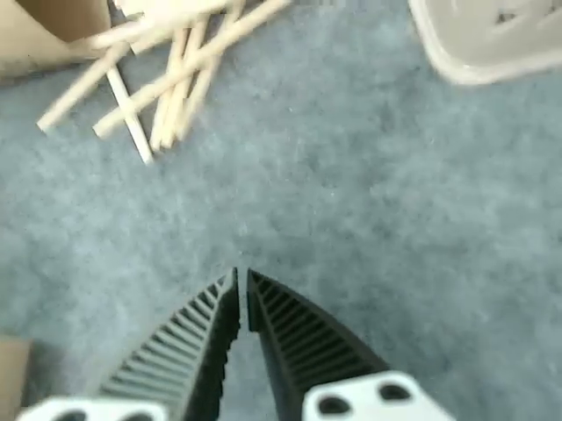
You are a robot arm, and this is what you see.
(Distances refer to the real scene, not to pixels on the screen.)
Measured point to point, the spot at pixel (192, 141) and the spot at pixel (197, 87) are 2 cm apart.
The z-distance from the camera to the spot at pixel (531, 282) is 12 cm.
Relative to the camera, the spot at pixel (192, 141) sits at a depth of 14 cm.
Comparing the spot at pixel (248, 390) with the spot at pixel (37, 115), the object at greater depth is the spot at pixel (37, 115).
